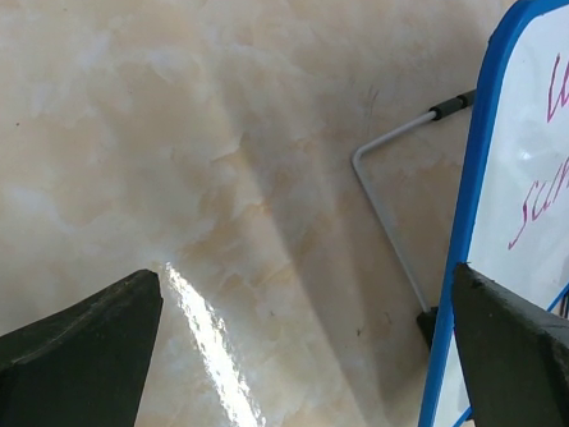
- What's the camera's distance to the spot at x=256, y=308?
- By my estimate, the spot at x=256, y=308 is 23.2cm from the camera.
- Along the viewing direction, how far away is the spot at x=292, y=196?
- The depth of the spot at x=292, y=196 is 25.8cm.
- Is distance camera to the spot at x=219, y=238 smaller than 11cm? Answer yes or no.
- no
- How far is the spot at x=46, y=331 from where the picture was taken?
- Measured from the camera, the spot at x=46, y=331 is 9.7cm away.
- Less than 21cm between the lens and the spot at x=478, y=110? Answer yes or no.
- yes
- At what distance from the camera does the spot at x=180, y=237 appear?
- The z-distance from the camera to the spot at x=180, y=237 is 22.0cm.
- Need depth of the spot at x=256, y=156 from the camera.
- The image puts the spot at x=256, y=156 at a depth of 25.1cm.
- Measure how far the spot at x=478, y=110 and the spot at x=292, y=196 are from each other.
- Straight-line distance, the spot at x=478, y=110 to the spot at x=292, y=196: 12.9cm.
